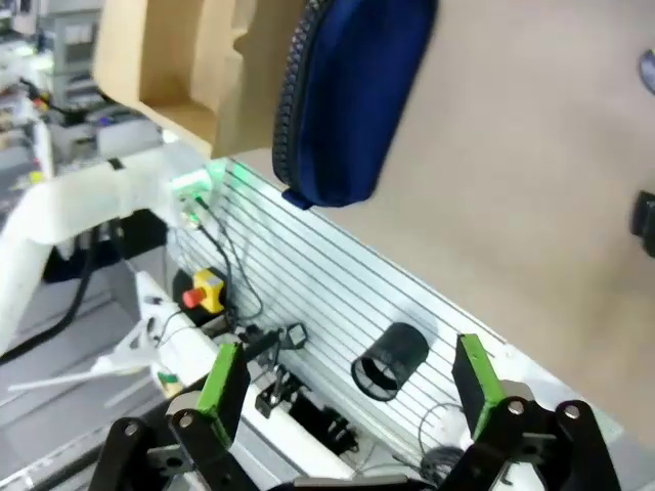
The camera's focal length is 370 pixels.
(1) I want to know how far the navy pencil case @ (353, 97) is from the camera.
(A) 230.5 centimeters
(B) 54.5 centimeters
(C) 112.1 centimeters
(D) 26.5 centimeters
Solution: D
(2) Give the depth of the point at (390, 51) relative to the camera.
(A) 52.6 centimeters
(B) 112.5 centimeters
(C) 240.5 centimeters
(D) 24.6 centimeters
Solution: D
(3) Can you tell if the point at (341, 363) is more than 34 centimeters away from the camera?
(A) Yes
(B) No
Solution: A
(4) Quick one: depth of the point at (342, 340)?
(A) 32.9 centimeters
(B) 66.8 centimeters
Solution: B
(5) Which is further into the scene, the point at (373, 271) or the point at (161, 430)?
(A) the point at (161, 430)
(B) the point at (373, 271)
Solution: B
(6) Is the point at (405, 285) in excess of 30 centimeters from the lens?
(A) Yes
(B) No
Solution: A
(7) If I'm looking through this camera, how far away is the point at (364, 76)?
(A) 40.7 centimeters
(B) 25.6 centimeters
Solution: B
